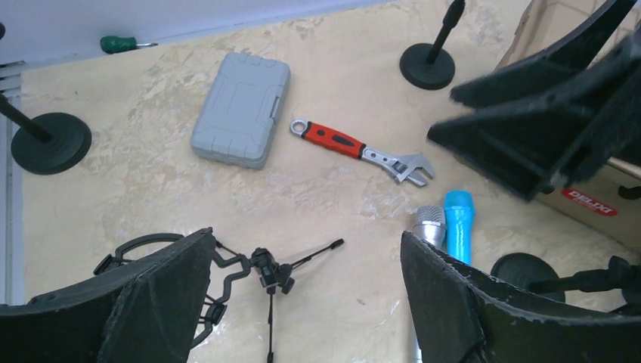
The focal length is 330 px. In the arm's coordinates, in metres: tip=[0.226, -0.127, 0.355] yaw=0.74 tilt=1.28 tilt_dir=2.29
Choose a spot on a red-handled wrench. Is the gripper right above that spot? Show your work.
Red-handled wrench: pixel (359, 150)
Spot straight below the gripper: (303, 303)
Error right in the picture ≈ 0.086 m
Error up in the picture ≈ 0.241 m
Picture right, in the arm's axes = (cos(yaw), sin(yaw)) = (cos(0.74), sin(0.74)) = (0.738, 0.674)
Picture up, in the arm's axes = (-sin(yaw), cos(yaw)) = (-0.674, 0.738)
Move = error right · picture right + error up · picture up = 0.086 · (0.738, 0.674) + 0.241 · (-0.674, 0.738) = (-0.099, 0.236) m
Goal = tip + move = (0.226, -0.127) + (-0.099, 0.236) = (0.127, 0.109) m
Length of the move = √((-0.099)² + 0.236²) = 0.256 m
Lined up (within 0.02 m)? 0.256 ≥ 0.02, so no
